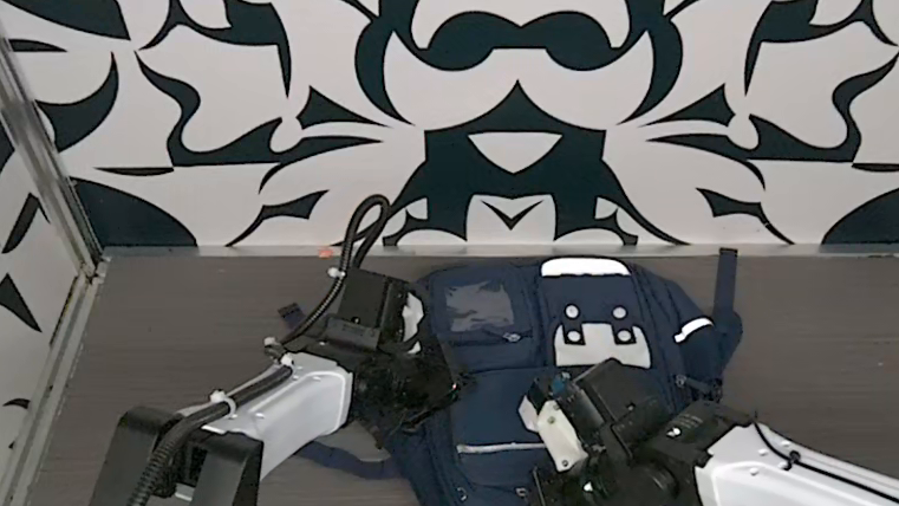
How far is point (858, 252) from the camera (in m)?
1.28
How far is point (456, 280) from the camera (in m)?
1.12
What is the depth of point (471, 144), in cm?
116.7
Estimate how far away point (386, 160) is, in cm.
116.6
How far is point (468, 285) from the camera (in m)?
1.12
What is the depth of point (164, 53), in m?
1.05
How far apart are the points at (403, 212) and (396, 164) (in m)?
0.09
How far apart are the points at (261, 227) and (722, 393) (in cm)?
66.1
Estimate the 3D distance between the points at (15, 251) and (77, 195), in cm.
14.3
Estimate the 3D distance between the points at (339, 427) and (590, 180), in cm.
61.0
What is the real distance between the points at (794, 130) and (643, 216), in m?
0.23
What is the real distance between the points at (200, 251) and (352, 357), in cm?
63.2
